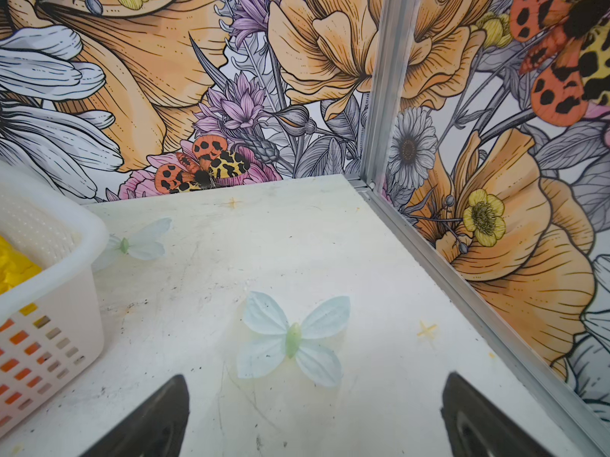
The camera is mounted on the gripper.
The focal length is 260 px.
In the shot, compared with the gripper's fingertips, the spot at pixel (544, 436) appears lower.
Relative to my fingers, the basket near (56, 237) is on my left.
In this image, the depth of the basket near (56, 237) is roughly 191mm.
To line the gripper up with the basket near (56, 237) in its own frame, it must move 5mm up.
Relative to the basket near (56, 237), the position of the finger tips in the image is lower.
